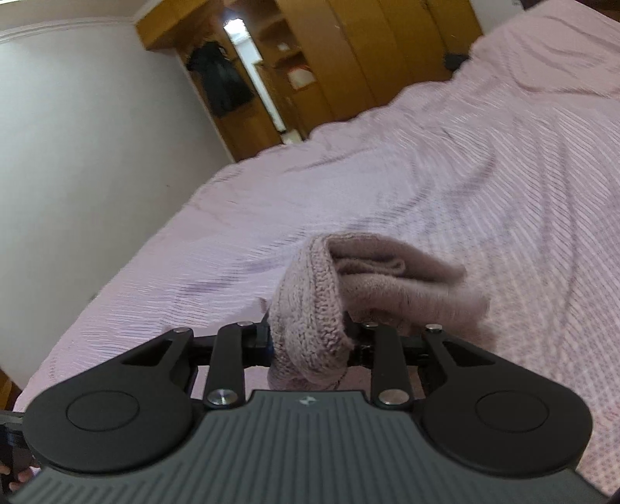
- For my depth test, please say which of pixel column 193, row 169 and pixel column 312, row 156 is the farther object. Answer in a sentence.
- As for pixel column 193, row 169 and pixel column 312, row 156, the farther away is pixel column 193, row 169.
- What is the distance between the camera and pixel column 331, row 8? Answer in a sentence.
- The distance from the camera to pixel column 331, row 8 is 1.94 m.
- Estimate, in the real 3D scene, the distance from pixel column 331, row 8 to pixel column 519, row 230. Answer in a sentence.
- The 3D distance between pixel column 331, row 8 and pixel column 519, row 230 comes to 2.67 m.
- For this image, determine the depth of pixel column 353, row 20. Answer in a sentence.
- The camera is separated from pixel column 353, row 20 by 1.97 m.
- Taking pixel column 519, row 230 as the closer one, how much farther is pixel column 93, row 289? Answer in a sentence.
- Pixel column 93, row 289 sits deeper in the scene than pixel column 519, row 230, by 1.22 m.
